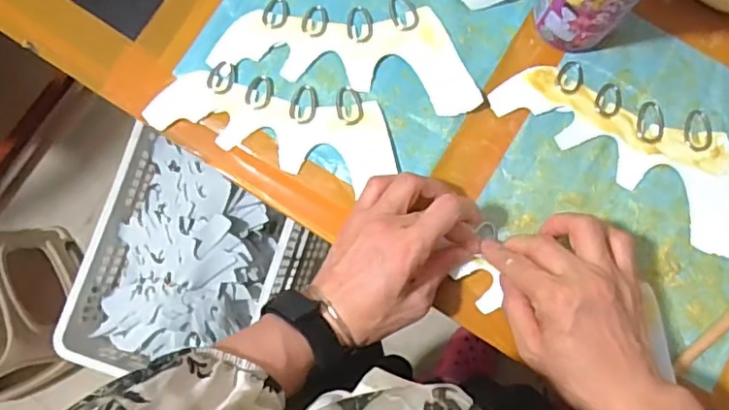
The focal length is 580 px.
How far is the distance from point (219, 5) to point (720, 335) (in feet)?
1.53

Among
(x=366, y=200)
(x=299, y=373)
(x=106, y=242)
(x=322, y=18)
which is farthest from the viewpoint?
(x=106, y=242)

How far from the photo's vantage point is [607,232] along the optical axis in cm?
39.1

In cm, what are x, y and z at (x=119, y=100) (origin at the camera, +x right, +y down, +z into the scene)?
(-19.9, -8.5, 47.3)

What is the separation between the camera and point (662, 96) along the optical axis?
45.5 centimetres

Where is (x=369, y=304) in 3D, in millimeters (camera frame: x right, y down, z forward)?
(3, 66, 386)

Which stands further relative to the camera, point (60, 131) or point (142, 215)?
point (60, 131)

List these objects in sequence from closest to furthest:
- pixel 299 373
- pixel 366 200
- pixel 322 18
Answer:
pixel 299 373 < pixel 366 200 < pixel 322 18

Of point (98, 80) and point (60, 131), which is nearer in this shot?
point (98, 80)

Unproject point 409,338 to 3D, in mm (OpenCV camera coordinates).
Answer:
(87, 262, 1136)

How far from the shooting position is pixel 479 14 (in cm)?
47.1

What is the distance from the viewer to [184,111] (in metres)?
0.47

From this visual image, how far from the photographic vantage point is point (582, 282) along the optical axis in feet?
1.18

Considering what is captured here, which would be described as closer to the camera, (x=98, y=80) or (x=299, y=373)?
(x=299, y=373)

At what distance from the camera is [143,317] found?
968mm

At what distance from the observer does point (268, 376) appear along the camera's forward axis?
0.33 metres

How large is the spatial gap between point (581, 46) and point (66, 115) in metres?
1.06

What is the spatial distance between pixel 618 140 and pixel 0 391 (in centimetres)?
111.3

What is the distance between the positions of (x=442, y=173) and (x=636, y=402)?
0.21 meters

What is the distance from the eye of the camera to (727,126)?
1.467 ft

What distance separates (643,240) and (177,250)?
2.468 ft

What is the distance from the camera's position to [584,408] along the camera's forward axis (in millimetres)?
355

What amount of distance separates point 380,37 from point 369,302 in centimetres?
21.8
